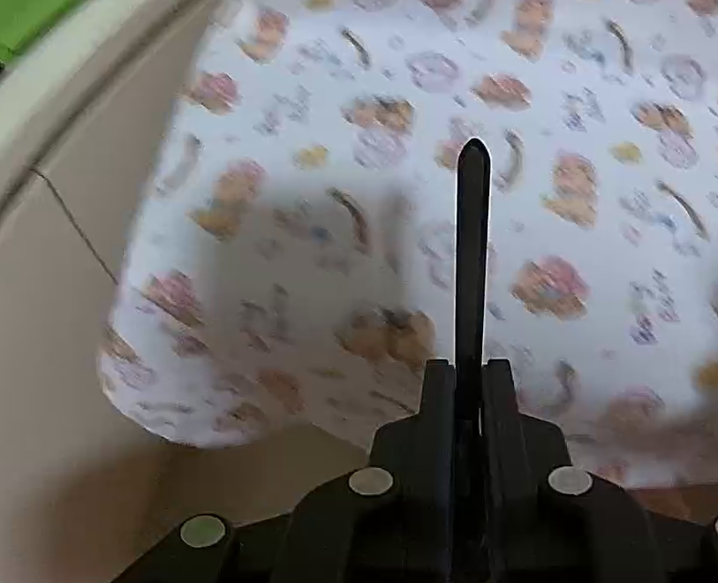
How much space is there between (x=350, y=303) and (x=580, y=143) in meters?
0.153

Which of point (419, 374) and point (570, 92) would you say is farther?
point (570, 92)

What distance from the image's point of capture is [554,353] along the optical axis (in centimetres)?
20.7

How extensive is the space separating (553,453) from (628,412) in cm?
14.3

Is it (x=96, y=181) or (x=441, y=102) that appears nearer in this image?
(x=441, y=102)

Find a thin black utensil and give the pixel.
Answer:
(471, 246)

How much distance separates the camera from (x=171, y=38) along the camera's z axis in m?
0.376

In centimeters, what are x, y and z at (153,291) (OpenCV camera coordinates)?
(-9.4, 0.2, 23.5)

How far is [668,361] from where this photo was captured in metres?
0.201

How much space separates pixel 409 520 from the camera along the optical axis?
0.076 m

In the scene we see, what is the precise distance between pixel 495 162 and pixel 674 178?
10.0 cm

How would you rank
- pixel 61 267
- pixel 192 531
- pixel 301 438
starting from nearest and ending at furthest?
pixel 192 531 → pixel 61 267 → pixel 301 438

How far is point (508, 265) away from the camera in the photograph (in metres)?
0.229

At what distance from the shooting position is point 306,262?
235 millimetres

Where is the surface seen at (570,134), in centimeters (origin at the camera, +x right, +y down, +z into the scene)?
(11.4, -8.5, 26.9)

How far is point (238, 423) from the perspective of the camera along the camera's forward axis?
0.381 meters

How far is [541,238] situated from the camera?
236 mm

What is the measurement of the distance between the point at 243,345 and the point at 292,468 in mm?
399
